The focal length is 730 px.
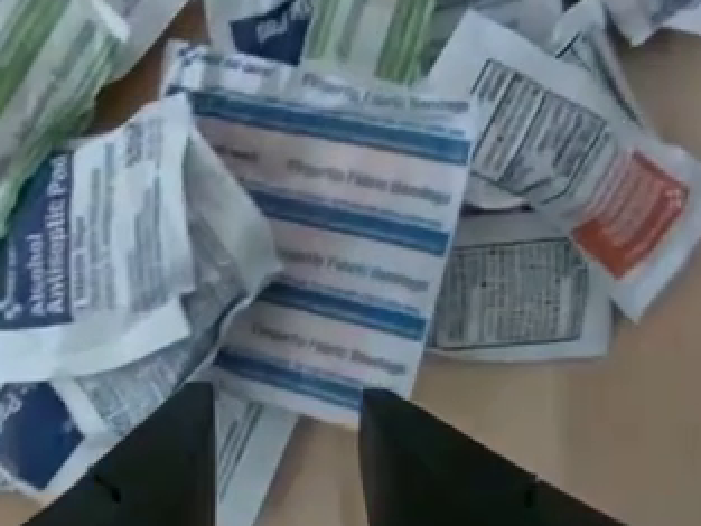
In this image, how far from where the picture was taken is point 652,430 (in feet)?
0.50

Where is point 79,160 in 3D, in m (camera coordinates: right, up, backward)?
(-0.046, 0.018, -0.119)

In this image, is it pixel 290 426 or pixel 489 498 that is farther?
pixel 290 426

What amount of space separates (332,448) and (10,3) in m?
0.10

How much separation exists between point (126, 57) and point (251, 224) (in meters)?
0.04

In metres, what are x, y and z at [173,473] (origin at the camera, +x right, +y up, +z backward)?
(-0.019, -0.022, -0.073)

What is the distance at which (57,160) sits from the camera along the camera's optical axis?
121mm

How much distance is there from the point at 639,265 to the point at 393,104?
5.5cm

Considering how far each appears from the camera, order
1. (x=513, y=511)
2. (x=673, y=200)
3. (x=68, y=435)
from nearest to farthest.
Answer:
(x=513, y=511) → (x=68, y=435) → (x=673, y=200)

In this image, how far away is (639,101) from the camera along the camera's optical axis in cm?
14.6

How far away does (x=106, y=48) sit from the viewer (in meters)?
0.12

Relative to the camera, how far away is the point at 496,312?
13.9cm

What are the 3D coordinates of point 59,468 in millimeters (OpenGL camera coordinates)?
(-52, -37, -122)

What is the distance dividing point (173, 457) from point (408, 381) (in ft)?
0.19

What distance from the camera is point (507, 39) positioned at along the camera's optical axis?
133 mm

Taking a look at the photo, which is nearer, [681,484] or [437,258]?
[437,258]

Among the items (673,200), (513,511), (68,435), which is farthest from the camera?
(673,200)

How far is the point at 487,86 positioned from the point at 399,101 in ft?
0.06

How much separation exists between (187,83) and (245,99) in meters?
0.01

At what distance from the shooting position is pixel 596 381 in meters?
0.15

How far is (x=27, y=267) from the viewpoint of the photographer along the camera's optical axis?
11.8 cm

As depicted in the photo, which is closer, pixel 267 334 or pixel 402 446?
pixel 402 446

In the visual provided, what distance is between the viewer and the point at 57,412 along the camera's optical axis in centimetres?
12.0
